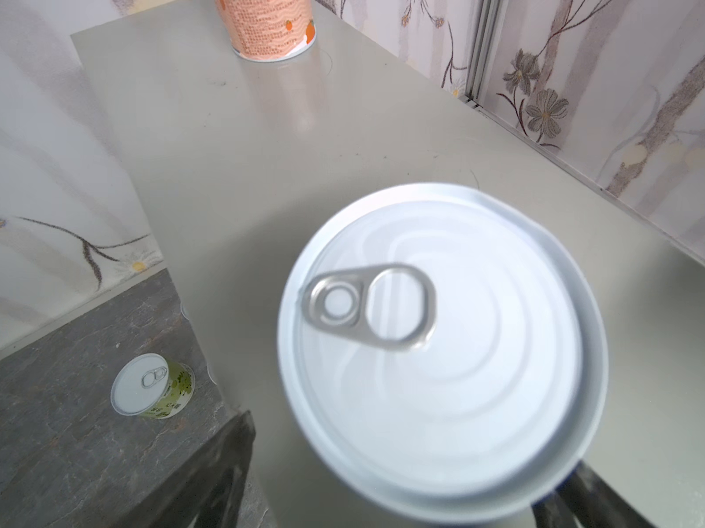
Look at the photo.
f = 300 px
In the actual world, the surface at (207, 116) is how far from the surface at (527, 204)? In cm, please. Just the number.
22.1
Depth reading at the surface at (207, 116)? In cm, please. Just the number.
22.3
For this image, determine the depth of the surface at (146, 442). In cm, please. Just the number.
46.3
Give me the depth of the surface at (98, 56). In cm, please. Just the number.
27.9
Say which is more distant from the camera: the surface at (298, 62) or the surface at (138, 361).
surface at (138, 361)
So how far is the surface at (138, 361) from the surface at (143, 308)? In cm, please. Just the number.
14.4
